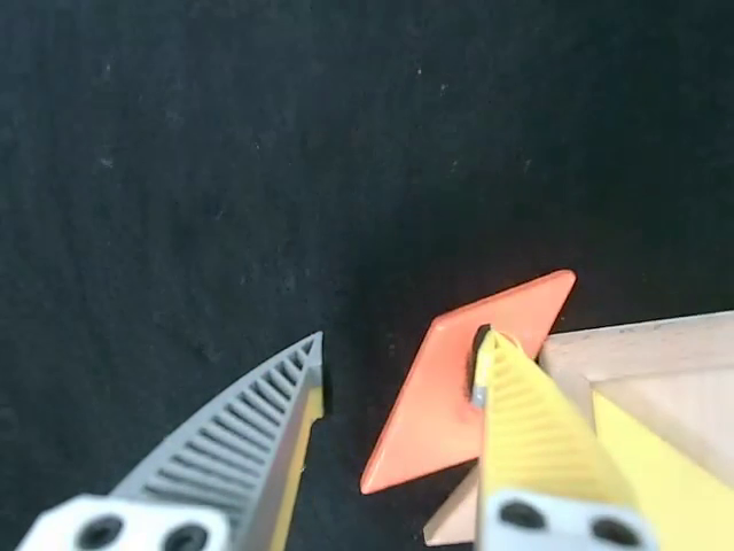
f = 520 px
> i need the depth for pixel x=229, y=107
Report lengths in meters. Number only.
0.121
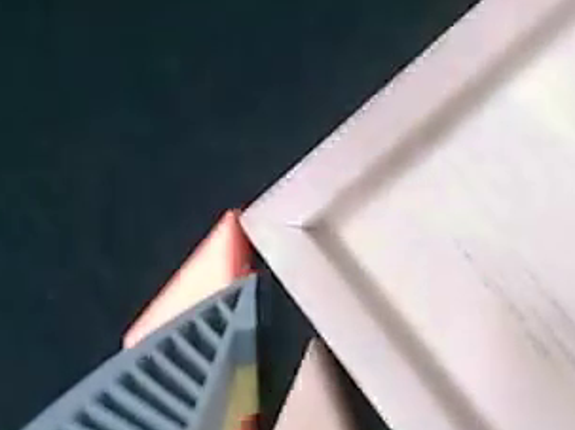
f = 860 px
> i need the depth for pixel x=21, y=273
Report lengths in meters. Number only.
0.194
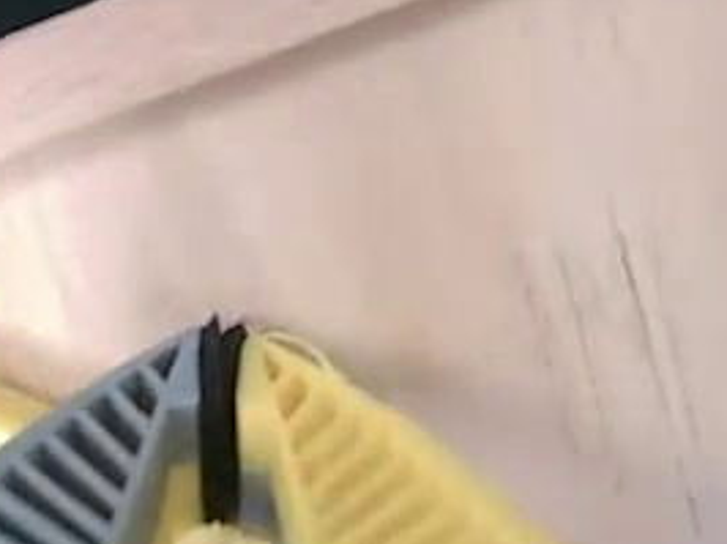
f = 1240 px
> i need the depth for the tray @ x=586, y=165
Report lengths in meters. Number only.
0.115
